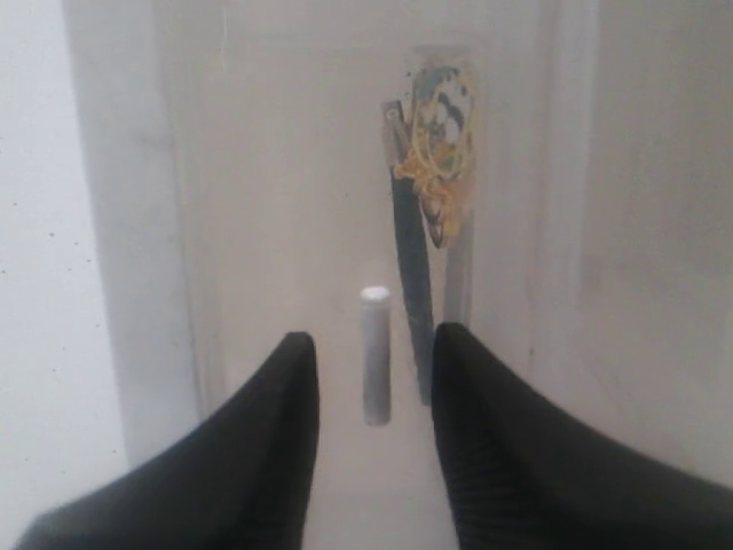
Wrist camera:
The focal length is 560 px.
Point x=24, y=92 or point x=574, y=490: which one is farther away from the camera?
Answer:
point x=24, y=92
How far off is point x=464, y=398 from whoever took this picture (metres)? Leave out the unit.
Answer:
0.091
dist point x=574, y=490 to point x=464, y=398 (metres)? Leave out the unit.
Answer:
0.026
